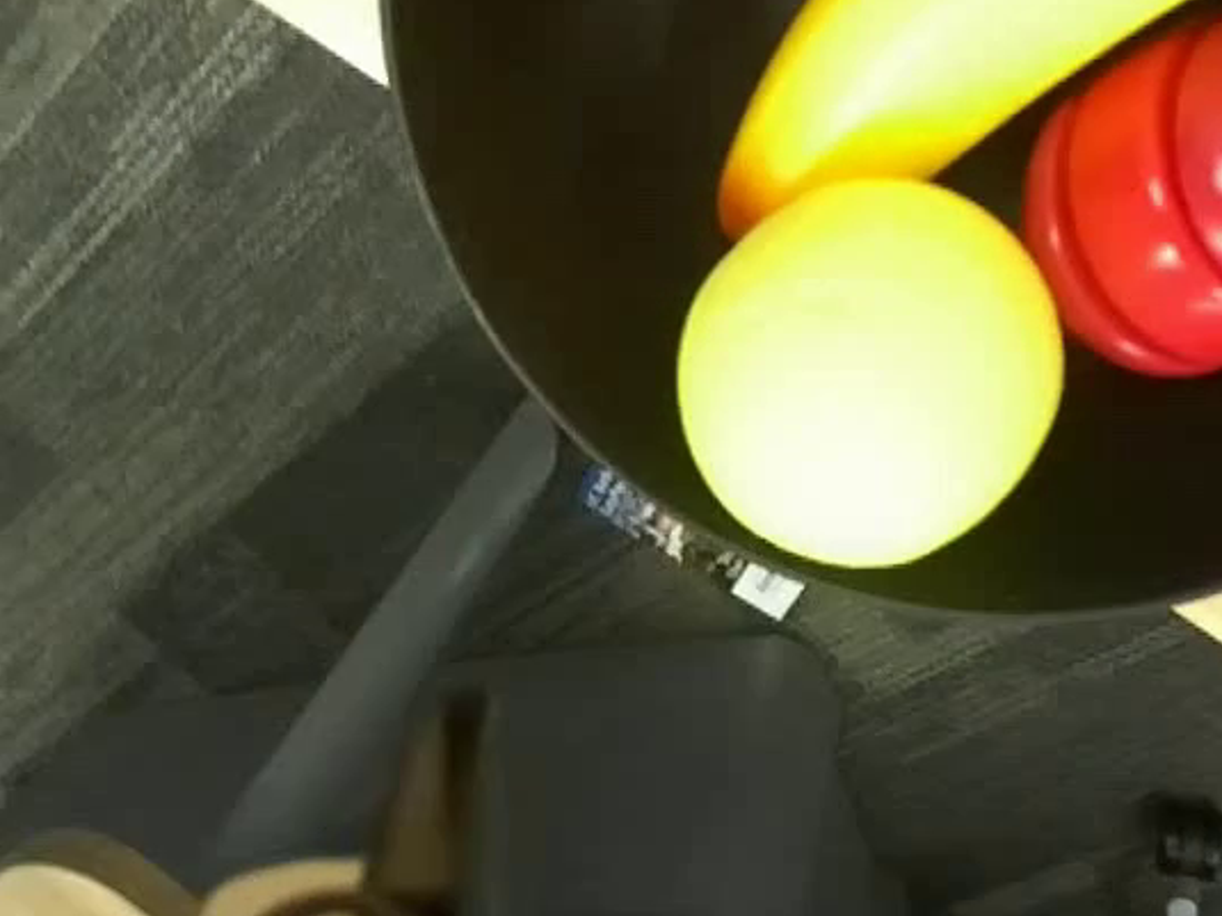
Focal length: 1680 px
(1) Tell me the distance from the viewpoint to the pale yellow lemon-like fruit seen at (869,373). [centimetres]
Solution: 26.0 centimetres
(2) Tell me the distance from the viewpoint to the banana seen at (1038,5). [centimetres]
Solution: 24.4 centimetres
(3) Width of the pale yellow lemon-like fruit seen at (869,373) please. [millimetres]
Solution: 64 millimetres
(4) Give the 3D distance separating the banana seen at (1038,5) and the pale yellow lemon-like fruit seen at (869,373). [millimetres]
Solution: 58 millimetres
